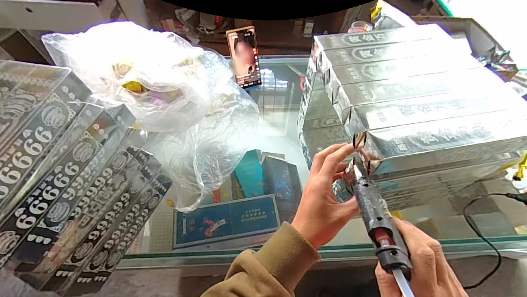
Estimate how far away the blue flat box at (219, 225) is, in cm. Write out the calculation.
Opposite edges: (173, 231), (277, 212)
Actual size parallel to the image plane ≈ 28.2 cm
Size in the image = √((277 − 173)² + (231 − 212)²) = 106 px
Focal length ≈ 230 px
Distance = focal length × actual size / size in the image = 230 × 28.2 / 106 = 61.2 cm
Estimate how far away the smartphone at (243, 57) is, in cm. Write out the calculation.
Opposite edges: (239, 27), (249, 87)
Actual size parallel to the image plane ≈ 16.8 cm
Size in the image = √((249 − 239)² + (87 − 27)²) = 61 px
Distance = focal length × actual size / size in the image = 230 × 16.8 / 61 = 63.3 cm
